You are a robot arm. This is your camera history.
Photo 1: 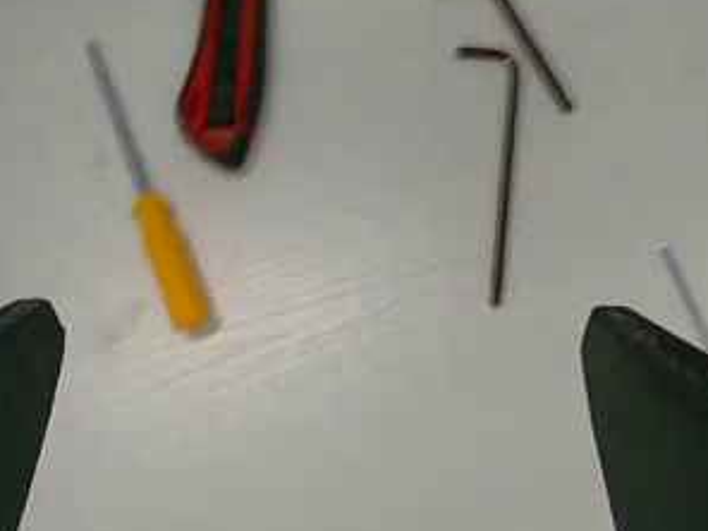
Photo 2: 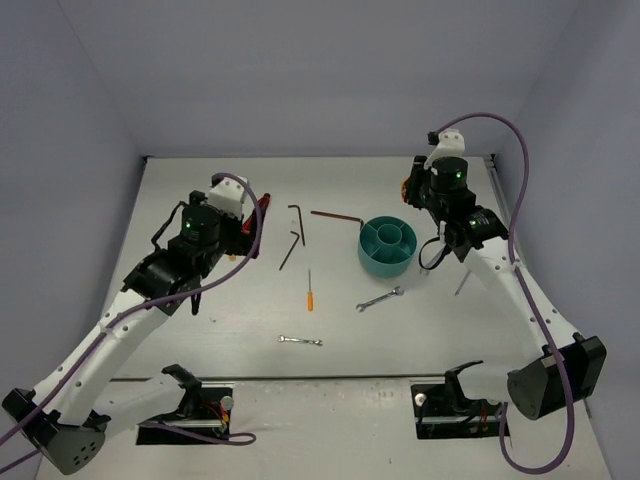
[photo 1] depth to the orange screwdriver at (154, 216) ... 437 millimetres
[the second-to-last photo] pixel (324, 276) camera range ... 434 millimetres
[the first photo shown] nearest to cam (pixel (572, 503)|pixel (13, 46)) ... Pixel (572, 503)
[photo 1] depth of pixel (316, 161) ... 448 millimetres
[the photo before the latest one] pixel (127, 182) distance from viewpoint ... 457 millimetres
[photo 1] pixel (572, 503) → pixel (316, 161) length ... 192 millimetres
